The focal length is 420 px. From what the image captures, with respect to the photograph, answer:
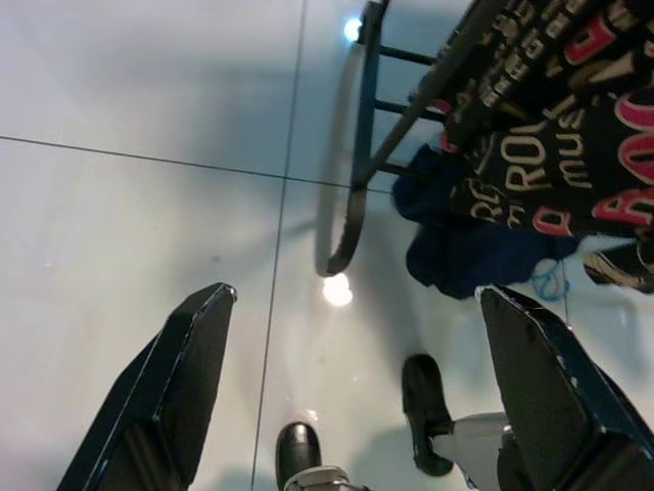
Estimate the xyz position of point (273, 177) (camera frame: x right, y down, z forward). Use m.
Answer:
(-0.092, -0.104, 0.674)

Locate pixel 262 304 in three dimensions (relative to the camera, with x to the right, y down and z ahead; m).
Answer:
(-0.102, 0.094, 0.626)

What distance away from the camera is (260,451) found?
584 mm

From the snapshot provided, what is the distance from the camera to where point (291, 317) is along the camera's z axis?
0.632 meters

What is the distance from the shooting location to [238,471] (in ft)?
1.880

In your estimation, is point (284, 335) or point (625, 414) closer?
point (625, 414)

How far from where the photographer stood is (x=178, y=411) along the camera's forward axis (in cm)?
7.4

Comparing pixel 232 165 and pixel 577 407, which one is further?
pixel 232 165

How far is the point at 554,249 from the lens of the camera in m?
0.750

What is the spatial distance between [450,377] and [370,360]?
0.137 m

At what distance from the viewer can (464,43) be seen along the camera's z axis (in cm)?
34.4

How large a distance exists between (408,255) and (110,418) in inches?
25.70

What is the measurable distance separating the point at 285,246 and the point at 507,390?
566 mm

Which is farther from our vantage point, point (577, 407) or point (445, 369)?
point (445, 369)

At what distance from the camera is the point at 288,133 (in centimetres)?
69.5

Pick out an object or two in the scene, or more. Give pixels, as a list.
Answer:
- tiled floor (134, 92)

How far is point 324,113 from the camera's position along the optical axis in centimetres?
71.2

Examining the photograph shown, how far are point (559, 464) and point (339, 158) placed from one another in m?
0.646
